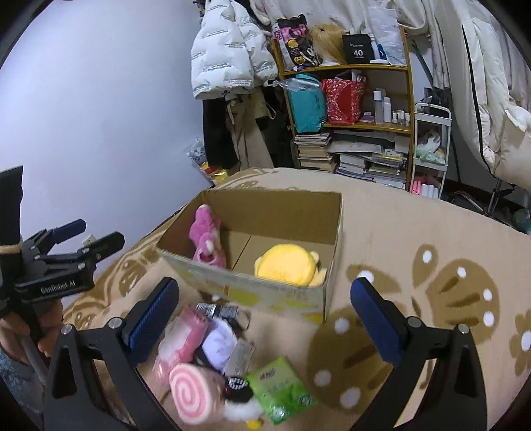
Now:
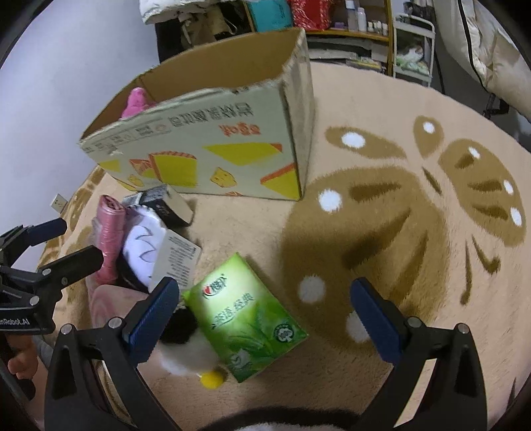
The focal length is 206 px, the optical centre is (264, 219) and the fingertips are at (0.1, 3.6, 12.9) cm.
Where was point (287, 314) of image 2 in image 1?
[307, 390]
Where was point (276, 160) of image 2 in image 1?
[313, 309]
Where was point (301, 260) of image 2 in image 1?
[318, 361]
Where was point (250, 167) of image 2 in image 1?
[296, 308]
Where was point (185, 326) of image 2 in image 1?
[245, 394]
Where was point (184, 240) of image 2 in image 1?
[246, 343]
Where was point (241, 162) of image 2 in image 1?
[291, 306]
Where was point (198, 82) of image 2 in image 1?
[256, 215]
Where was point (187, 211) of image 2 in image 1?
[246, 320]
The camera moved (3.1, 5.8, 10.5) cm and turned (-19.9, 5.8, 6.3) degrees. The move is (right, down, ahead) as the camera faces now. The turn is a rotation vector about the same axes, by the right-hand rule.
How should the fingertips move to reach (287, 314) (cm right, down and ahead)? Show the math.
Match in image 1: (307, 390)
Lens distortion: too large to triangulate
Depth ≈ 11.1 cm
Right of the camera ≈ 1.3 cm
Down from the camera ≈ 5.5 cm
From the fingertips = (right, down, depth) - fingertips = (1.3, 5.5, 11.1) - (0.1, 3.6, 12.9) = (1.2, 1.9, -1.8) cm
Between the fingers? maybe
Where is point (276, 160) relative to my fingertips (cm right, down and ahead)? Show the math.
Match in image 1: (313, 309)
Lens distortion: too large to triangulate
Depth ≈ 13.4 cm
Right of the camera ≈ 0.8 cm
Down from the camera ≈ -4.0 cm
From the fingertips = (right, down, depth) - fingertips = (0.8, -4.0, 13.4) - (0.1, 3.6, 12.9) = (0.7, -7.6, 0.5) cm
Between the fingers? no
